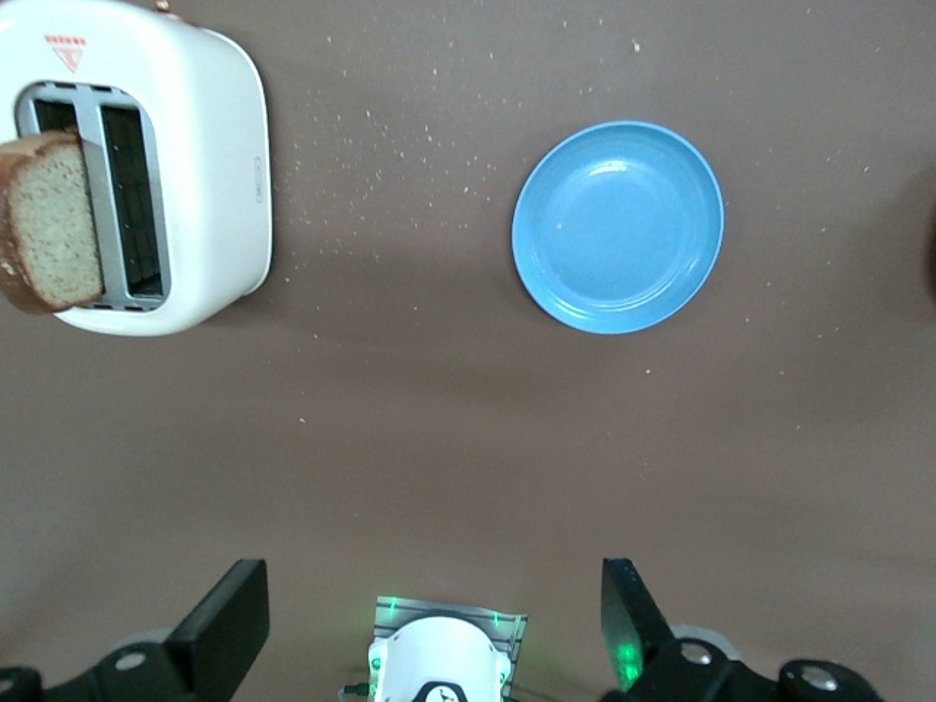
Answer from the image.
Prompt: Seen through the back of a slide of this image, which side holds the white toaster, left or right?
(A) left
(B) right
Response: B

Prompt: To reach the white toaster from the image centre, should the gripper move towards or away from the image's left edge?
(A) towards
(B) away from
Response: A

